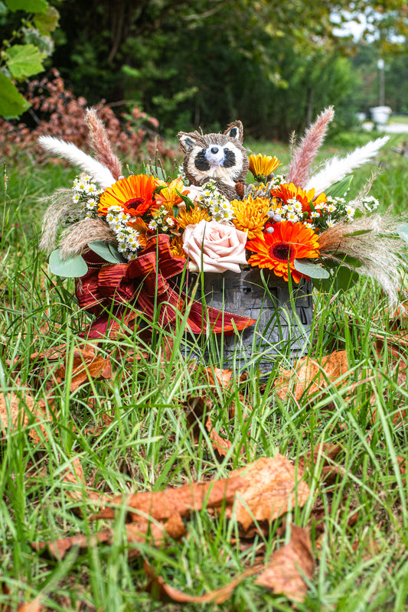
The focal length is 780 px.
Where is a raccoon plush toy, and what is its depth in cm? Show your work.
Position in the image: (216, 158)
Opposite edges: (178, 135), (245, 176)
Span in the image = √((245 - 178)² + (176 - 135)²) = 79 px
Actual span ≈ 10.4 cm
Depth = focal length · actual span / span in the image = 780 · 10.4 / 79 = 102.7 cm
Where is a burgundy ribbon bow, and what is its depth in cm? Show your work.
Position in the image: (148, 292)
Opposite edges: (82, 277), (253, 320)
Span in the image = √((253 - 82)² + (320 - 277)²) = 176 px
Actual span ≈ 21.7 cm
Depth = focal length · actual span / span in the image = 780 · 21.7 / 176 = 96.2 cm
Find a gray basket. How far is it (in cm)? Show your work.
Position in the image: (266, 313)
Opposite edges: (189, 282), (308, 342)
Span in the image = √((308 - 189)² + (342 - 282)²) = 133 px
Actual span ≈ 16.6 cm
Depth = focal length · actual span / span in the image = 780 · 16.6 / 133 = 97.4 cm
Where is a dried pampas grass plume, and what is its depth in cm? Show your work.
Position in the image: (344, 165)
Opposite edges: (306, 189), (389, 137)
Span in the image = √((389 - 306)² + (189 - 137)²) = 98 px
Actual span ≈ 13.2 cm
Depth = focal length · actual span / span in the image = 780 · 13.2 / 98 = 105.1 cm
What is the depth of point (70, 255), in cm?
96.0
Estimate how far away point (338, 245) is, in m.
0.98
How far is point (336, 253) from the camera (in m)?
1.00
